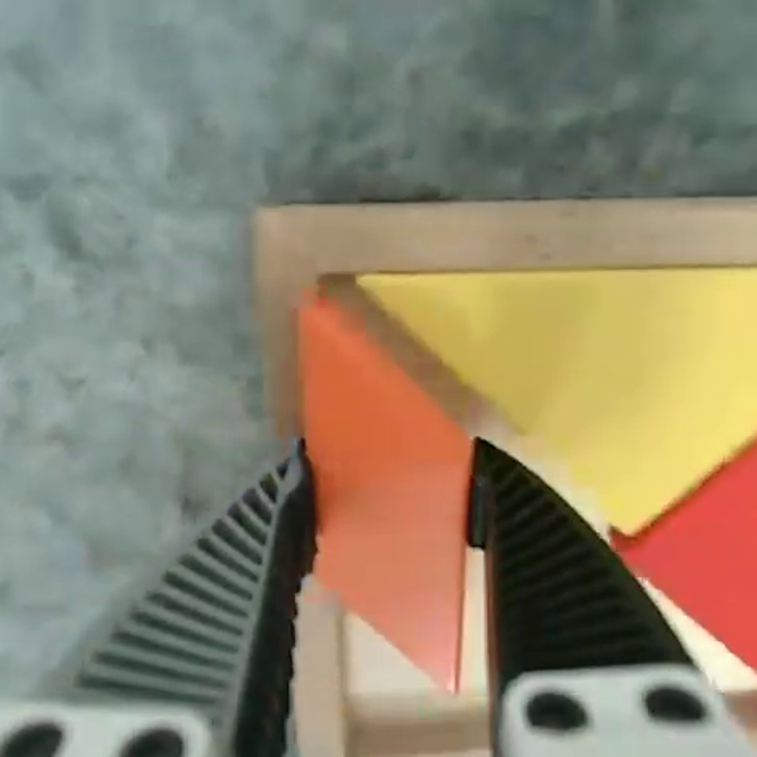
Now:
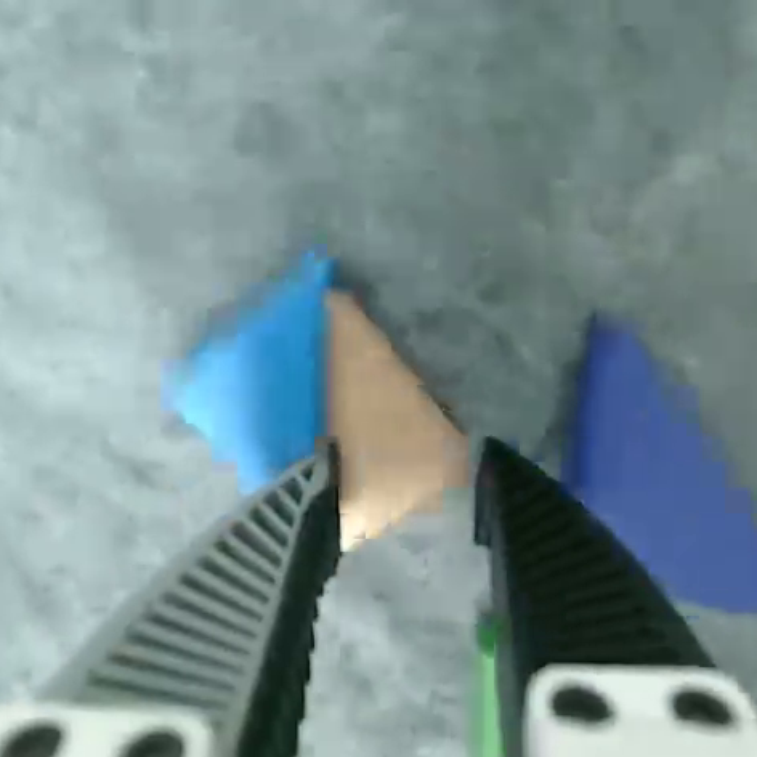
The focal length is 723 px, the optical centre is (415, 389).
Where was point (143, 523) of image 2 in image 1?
out of view
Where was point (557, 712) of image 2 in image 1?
on the gripper
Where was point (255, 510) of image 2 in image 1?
on the gripper
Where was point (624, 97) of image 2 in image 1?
out of view
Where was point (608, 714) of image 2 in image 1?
on the gripper
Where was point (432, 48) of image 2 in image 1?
out of view
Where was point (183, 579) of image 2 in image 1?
on the gripper
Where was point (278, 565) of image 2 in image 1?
on the gripper
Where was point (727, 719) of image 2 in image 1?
on the gripper
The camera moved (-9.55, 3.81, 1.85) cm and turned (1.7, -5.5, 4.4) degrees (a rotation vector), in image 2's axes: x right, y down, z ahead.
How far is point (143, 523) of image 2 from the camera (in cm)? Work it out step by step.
Same point in image 1: out of view, so can't triangulate
Estimated depth ≈ 12.9 cm
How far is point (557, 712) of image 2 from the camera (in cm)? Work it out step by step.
Same point in image 1: it moves with the camera, so can't triangulate
Estimated depth ≈ 7.3 cm
